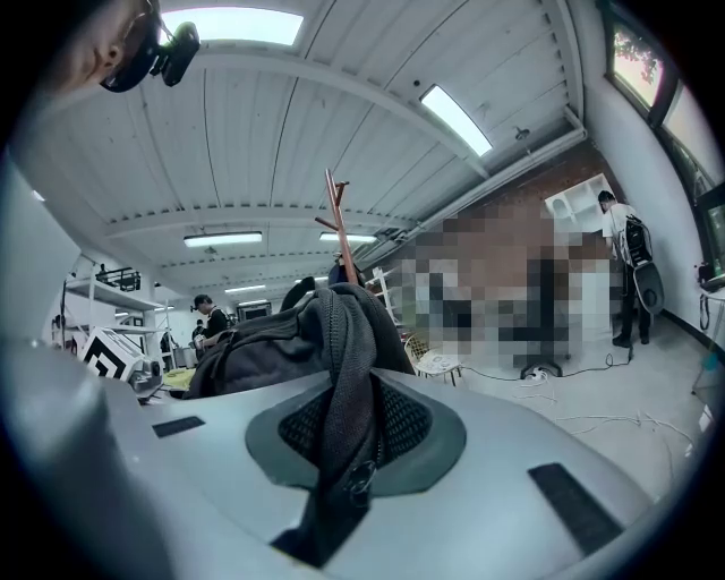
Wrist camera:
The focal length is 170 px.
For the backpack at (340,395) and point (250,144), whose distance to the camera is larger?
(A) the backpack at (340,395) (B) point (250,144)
(B)
